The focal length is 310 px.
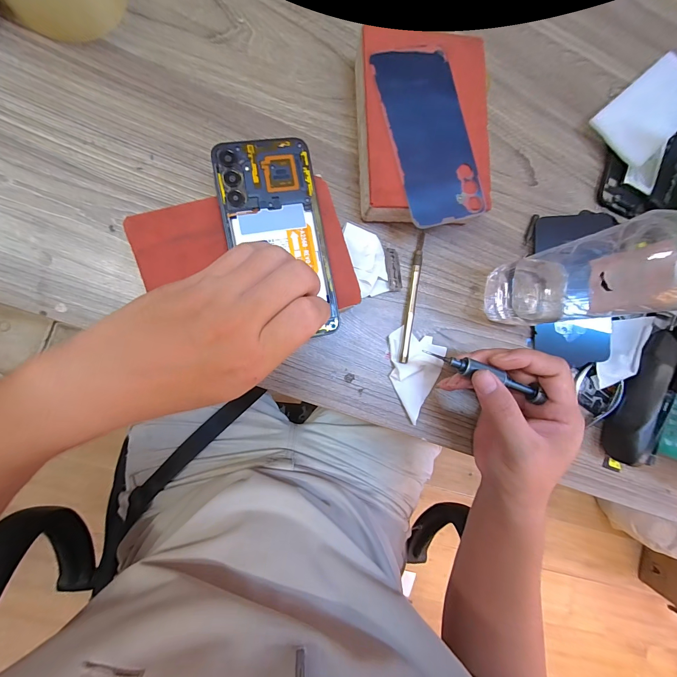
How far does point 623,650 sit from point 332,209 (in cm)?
194.9

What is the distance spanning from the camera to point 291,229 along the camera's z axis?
9.60 inches

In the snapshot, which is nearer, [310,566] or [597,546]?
[310,566]

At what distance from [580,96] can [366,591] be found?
560 mm

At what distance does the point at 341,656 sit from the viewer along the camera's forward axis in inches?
8.42

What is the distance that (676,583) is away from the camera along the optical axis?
105.8 cm

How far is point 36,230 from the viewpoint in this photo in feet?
0.838

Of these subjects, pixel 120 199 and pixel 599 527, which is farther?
pixel 599 527

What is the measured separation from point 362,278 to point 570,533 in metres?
1.446

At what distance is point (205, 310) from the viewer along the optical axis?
0.175 meters

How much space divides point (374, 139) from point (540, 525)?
1.208ft

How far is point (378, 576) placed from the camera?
0.962ft

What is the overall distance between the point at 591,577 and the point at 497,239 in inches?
59.28

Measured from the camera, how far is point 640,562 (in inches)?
46.00

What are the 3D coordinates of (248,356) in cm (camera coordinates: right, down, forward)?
(-5.2, 1.0, 17.7)

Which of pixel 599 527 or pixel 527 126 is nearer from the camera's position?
pixel 527 126

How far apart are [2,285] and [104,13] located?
9.66 inches

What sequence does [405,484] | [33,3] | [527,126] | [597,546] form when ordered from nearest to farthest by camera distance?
[33,3]
[527,126]
[405,484]
[597,546]

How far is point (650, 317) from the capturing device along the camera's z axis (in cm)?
33.1

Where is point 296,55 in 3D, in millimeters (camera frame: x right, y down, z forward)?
(-40, -271, 294)

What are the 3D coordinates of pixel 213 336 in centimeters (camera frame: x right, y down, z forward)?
(-7.0, -0.1, 17.2)

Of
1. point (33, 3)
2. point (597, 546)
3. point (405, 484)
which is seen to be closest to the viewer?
point (33, 3)

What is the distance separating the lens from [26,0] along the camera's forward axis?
238mm
